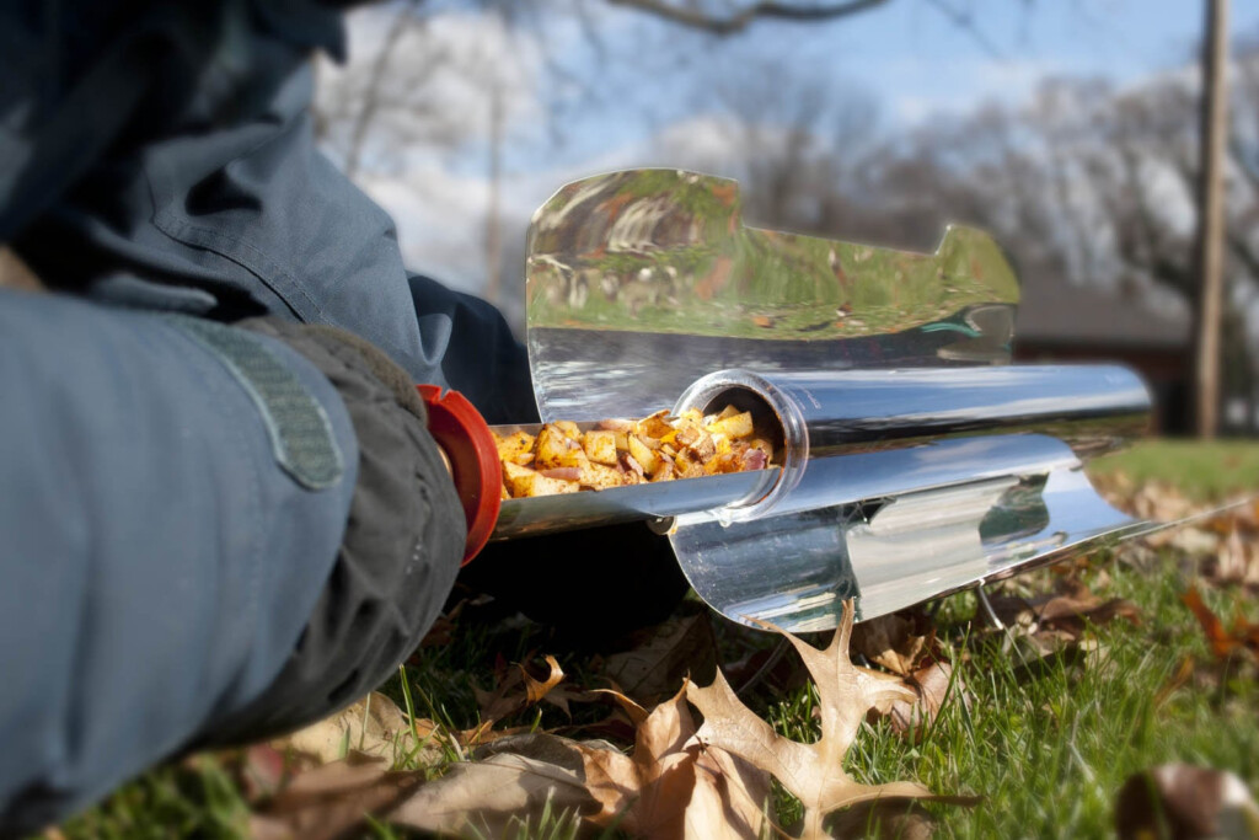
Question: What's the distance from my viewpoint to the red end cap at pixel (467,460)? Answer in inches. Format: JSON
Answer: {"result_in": 30.3}

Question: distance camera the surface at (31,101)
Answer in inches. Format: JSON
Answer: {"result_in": 25.9}

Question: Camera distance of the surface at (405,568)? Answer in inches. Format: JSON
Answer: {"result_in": 27.0}

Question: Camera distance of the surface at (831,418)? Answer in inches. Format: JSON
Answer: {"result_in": 37.5}

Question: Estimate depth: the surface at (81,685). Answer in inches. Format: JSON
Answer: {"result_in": 22.7}

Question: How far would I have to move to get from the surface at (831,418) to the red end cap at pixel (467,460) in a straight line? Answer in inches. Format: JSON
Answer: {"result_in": 11.1}

